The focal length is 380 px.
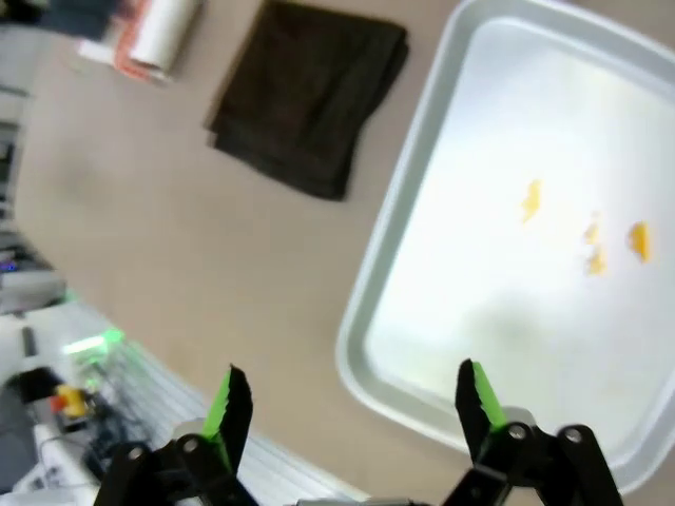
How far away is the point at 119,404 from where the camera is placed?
65.6 centimetres

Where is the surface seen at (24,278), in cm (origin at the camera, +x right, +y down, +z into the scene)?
(-170.1, 10.4, 160.0)

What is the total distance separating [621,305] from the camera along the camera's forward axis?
0.239 m

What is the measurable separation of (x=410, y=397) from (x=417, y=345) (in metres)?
0.045

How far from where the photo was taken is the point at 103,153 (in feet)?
1.494

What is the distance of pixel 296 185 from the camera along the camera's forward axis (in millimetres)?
334

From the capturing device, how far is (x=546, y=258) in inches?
10.32

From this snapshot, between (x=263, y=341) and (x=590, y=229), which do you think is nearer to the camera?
(x=590, y=229)

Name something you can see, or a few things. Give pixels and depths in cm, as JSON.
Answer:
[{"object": "metal tray", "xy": [363, 317], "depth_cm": 30.3}]

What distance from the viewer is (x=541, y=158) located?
0.259 metres

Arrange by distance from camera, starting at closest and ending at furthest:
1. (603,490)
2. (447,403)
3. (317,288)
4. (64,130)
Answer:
1. (603,490)
2. (447,403)
3. (317,288)
4. (64,130)

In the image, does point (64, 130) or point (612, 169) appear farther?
point (64, 130)

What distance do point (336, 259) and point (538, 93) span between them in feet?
0.717

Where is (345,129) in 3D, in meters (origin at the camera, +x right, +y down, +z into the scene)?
(0.006, -0.109, 0.309)

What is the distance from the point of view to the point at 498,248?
0.906 feet

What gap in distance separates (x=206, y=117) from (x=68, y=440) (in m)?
0.874

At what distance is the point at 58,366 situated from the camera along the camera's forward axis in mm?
612

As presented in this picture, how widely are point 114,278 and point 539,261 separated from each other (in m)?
0.491
